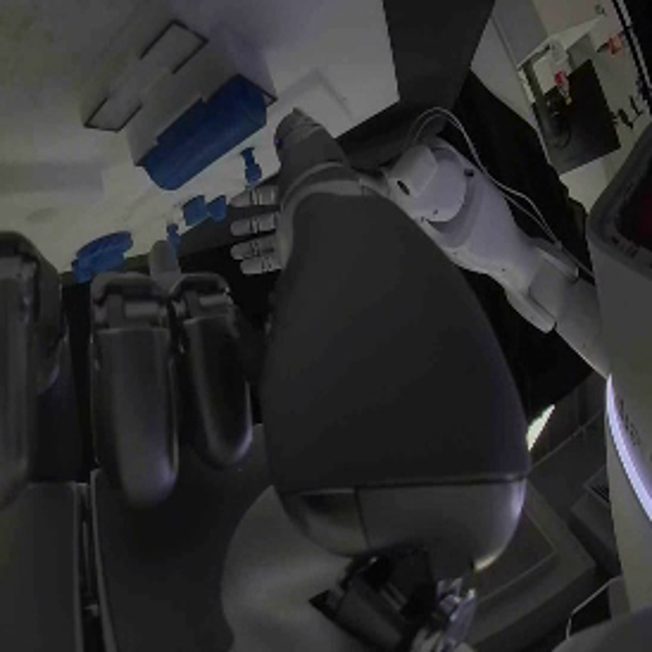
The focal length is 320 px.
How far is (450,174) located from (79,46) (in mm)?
427

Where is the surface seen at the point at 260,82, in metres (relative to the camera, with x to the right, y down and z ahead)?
(-0.027, -0.088, 0.124)

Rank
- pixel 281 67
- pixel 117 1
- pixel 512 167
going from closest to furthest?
pixel 117 1
pixel 281 67
pixel 512 167

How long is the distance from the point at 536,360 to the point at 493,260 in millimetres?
1082

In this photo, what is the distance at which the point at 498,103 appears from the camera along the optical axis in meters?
1.123

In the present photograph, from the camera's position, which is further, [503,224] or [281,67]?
[503,224]

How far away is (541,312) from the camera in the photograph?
50.6 centimetres

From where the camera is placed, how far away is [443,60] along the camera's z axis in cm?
26.9

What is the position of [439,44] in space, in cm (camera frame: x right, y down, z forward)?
(10.8, -18.5, 22.6)

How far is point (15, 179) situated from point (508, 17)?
1649 millimetres

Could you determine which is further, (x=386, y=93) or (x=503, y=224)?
(x=503, y=224)

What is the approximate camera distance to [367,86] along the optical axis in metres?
0.244

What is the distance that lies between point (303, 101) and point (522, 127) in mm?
1372

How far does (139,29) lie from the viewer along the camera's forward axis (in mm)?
73

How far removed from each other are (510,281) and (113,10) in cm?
59.4

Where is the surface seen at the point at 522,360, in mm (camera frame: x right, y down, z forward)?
(880, 155, 1341)

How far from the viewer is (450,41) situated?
229mm

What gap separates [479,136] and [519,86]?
0.302 m

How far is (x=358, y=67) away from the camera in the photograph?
0.201m

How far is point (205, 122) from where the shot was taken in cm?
11.4

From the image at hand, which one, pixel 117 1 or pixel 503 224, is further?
pixel 503 224

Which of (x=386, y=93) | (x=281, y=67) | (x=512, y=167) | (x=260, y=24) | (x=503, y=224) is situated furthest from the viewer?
(x=512, y=167)

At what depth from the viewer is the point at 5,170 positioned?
88mm
